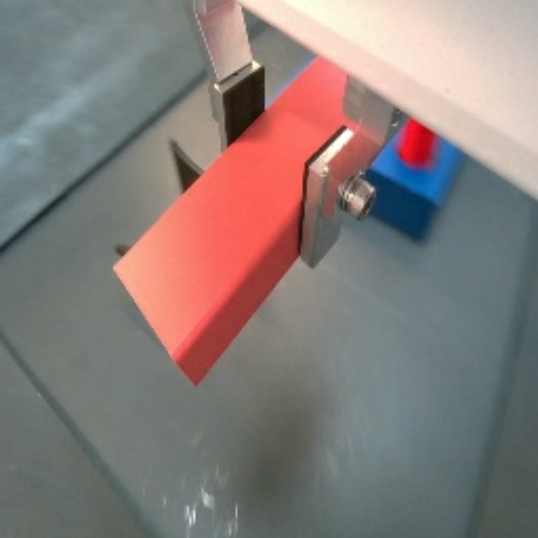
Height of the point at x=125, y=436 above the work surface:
0.0 centimetres.
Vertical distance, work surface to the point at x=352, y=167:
21.4 centimetres.
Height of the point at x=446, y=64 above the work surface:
25.8 centimetres.
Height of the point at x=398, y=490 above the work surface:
0.0 centimetres.
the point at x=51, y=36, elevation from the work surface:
10.1 centimetres.
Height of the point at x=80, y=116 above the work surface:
4.2 centimetres.
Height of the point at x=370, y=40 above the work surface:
25.7 centimetres.
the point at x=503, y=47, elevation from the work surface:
26.2 centimetres.
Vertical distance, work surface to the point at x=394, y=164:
4.9 centimetres.
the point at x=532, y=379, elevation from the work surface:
2.1 centimetres.
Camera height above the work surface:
29.0 centimetres.
